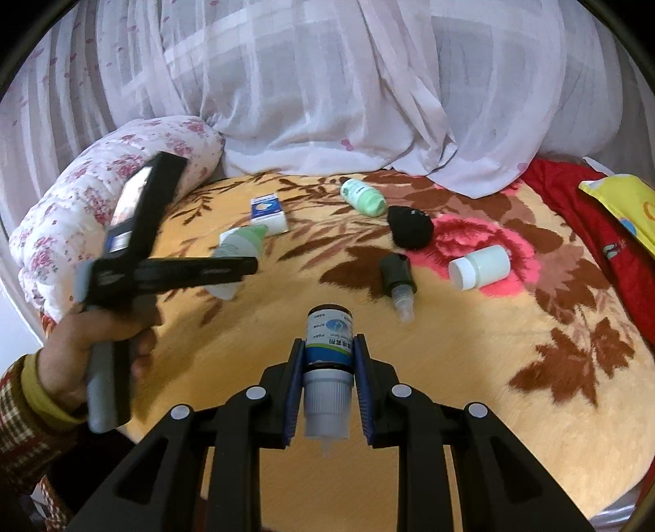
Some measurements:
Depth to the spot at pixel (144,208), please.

The range from the camera to the spot at pixel (144,208) is 125mm.

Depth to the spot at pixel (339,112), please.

The range from the camera to the spot at pixel (339,112) is 463mm.

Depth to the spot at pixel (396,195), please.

The range from the camera to the spot at pixel (396,195) is 443mm.

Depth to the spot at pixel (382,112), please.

The range from the camera to the spot at pixel (382,112) is 427mm.

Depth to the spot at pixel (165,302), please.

The range from the camera to the spot at pixel (165,302) is 288mm.

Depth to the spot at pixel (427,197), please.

The range from the camera to the spot at pixel (427,197) is 419mm.

